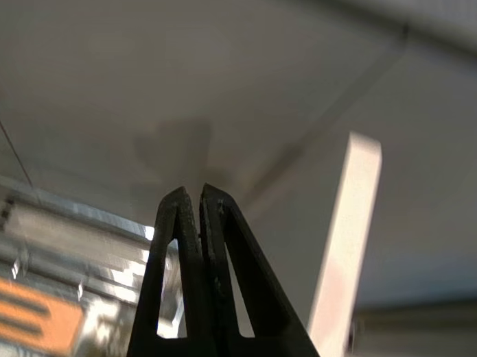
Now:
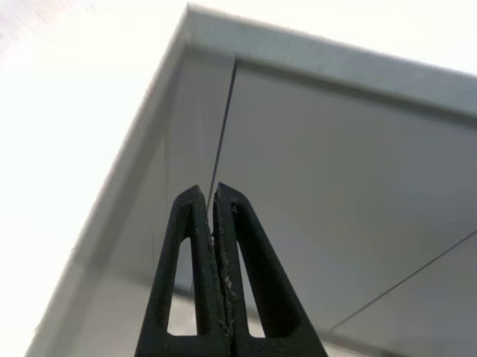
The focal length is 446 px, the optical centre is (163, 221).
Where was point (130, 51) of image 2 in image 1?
out of view
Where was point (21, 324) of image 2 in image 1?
out of view
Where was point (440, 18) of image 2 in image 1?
out of view
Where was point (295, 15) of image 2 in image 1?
out of view
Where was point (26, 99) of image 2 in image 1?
out of view
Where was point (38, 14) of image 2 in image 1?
out of view
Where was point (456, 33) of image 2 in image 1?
out of view
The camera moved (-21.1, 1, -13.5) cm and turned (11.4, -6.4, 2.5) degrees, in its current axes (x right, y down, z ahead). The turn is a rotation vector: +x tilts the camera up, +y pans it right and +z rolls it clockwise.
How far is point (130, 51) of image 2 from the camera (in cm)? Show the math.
In image 1: out of view, so can't triangulate
Depth ~ 29.9 cm
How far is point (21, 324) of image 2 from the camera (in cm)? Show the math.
In image 1: out of view, so can't triangulate
Depth ~ 21.8 cm
